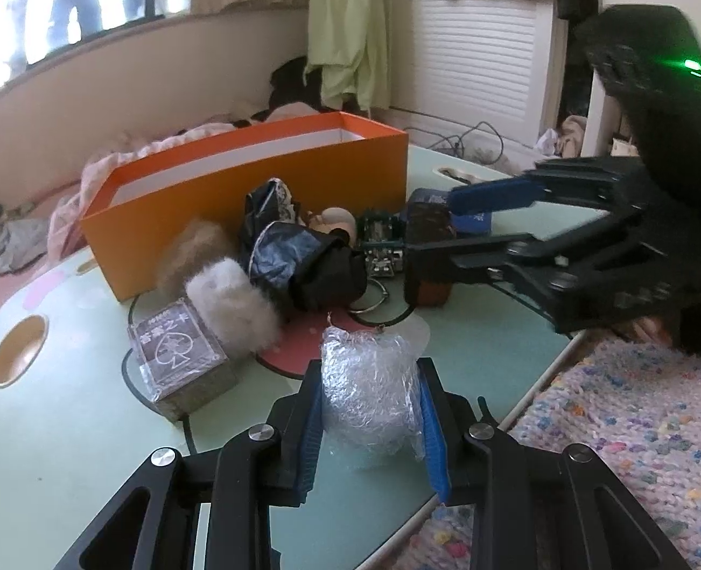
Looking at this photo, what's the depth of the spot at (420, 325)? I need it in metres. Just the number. 0.164
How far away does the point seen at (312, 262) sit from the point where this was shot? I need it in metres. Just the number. 0.143
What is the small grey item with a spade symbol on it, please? A box, perhaps for playing cards
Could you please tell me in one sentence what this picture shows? A black gripper with blue pads holds something clear and crinkly over a cluttered pale green table in a room, while another black gripper reaches in from the right.
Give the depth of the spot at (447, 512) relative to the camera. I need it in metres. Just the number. 0.079
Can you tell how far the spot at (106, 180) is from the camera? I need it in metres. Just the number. 0.218
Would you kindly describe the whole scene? A pale green table with cartoon-like markings holds an open orange box, fluffy balls, a dark shiny bundle, a green circuit board and a small box. Two black grippers are in view, and the nearer one is holding a crinkly, see-through wrapped item. Behind the table are rumpled fabrics, a hanging light green cloth, a white louvred panel and part of a bright window.
